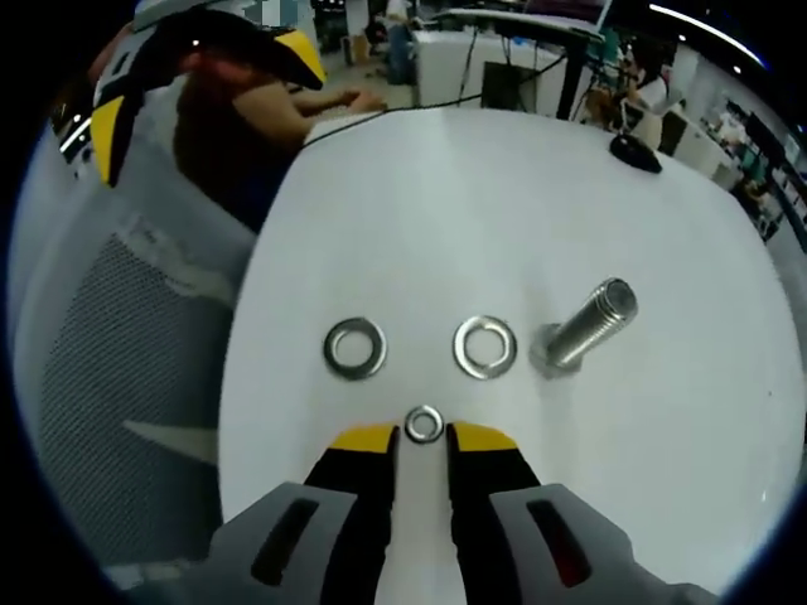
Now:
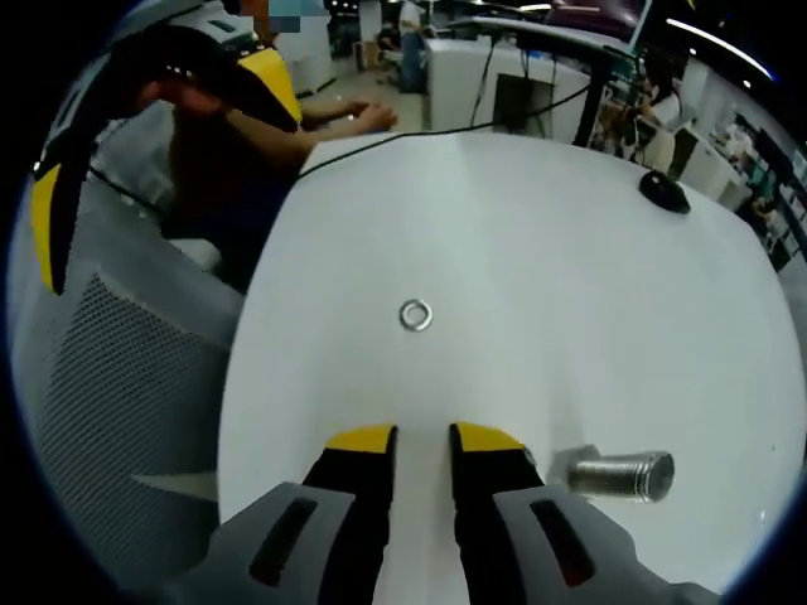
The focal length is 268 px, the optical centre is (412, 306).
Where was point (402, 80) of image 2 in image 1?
[391, 71]
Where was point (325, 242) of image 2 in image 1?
[332, 191]
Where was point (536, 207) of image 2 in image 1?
[512, 162]
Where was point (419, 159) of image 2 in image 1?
[409, 130]
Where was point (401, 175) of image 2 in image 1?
[395, 142]
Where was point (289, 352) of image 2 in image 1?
[301, 272]
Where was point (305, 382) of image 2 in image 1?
[316, 292]
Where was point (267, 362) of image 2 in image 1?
[282, 282]
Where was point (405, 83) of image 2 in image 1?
[394, 74]
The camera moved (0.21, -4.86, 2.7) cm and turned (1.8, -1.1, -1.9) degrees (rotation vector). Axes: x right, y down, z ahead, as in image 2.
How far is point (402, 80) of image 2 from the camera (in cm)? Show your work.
In image 1: (391, 71)
Lens distortion: too large to triangulate
Depth ≈ 242.3 cm
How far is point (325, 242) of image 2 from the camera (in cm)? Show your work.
In image 1: (332, 191)
Lens distortion: too large to triangulate
Depth ≈ 19.0 cm
